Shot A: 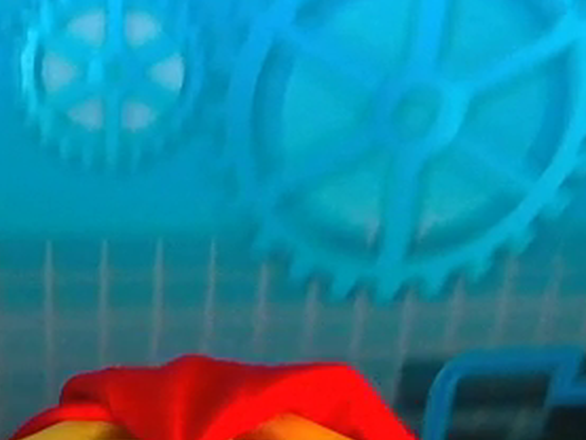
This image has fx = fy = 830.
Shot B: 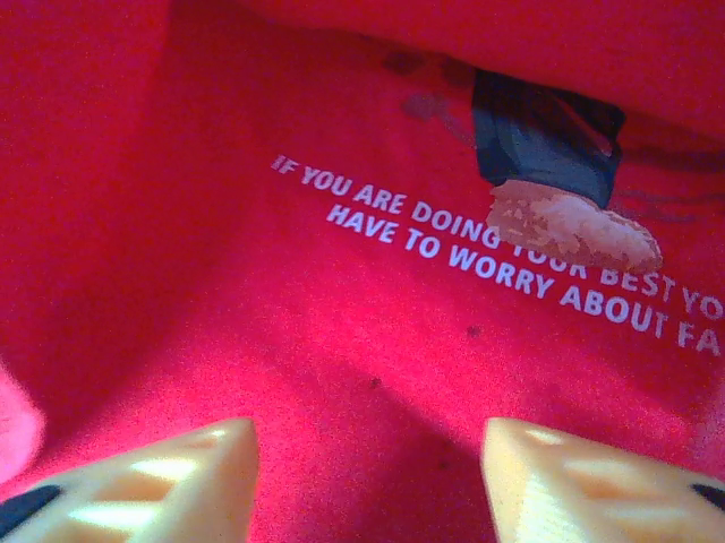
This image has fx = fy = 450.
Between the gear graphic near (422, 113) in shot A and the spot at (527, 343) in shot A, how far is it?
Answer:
Best guess: 221 millimeters.
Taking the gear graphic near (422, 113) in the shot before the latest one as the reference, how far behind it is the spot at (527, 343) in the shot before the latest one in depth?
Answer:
About 112 millimeters.
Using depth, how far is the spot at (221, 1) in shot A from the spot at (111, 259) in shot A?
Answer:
roughly 189 millimeters
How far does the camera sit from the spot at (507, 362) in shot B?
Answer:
Close to 141 millimeters.
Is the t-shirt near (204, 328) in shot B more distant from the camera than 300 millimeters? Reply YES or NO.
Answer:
NO
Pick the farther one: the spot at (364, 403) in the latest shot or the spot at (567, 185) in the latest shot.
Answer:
Farther: the spot at (567, 185) in the latest shot
